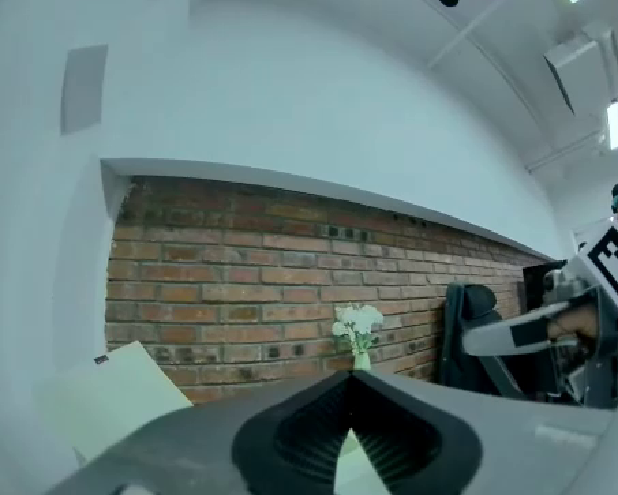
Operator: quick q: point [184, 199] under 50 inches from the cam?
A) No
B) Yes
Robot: B
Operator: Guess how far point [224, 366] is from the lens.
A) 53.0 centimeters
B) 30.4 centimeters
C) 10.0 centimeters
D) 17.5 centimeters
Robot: A
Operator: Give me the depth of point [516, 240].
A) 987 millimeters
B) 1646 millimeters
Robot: A
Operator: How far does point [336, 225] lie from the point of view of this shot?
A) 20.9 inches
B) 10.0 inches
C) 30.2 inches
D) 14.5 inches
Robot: C
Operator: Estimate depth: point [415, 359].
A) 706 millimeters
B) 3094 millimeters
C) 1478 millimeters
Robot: A
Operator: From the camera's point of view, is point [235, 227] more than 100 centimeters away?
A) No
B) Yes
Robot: A
